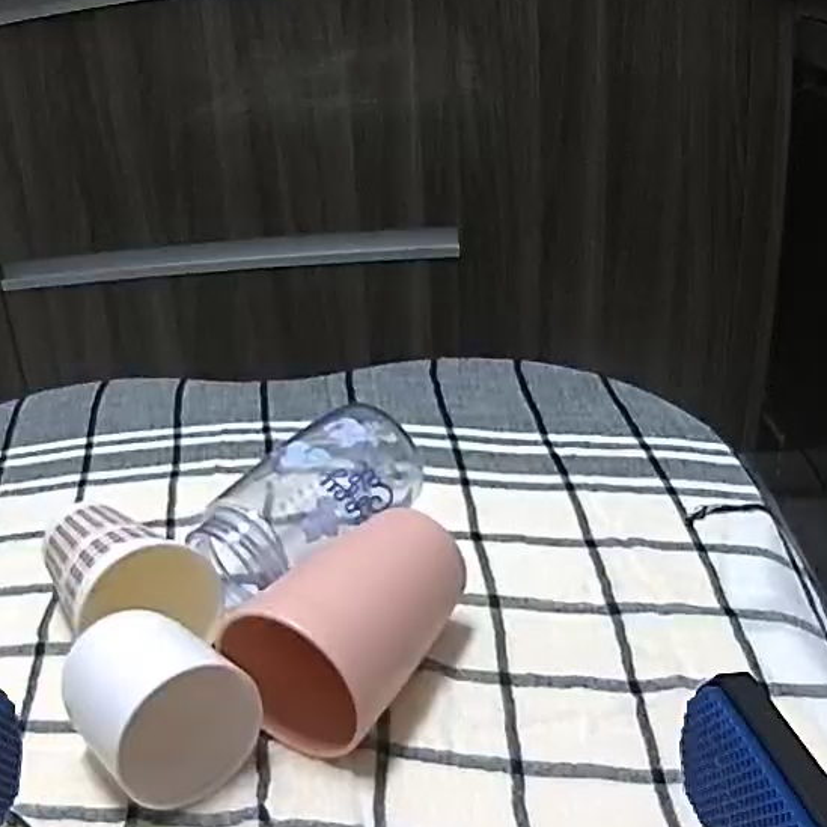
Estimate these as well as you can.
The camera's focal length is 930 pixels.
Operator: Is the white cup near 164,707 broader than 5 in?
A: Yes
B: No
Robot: B
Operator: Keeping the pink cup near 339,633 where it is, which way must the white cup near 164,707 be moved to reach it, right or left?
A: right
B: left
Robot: A
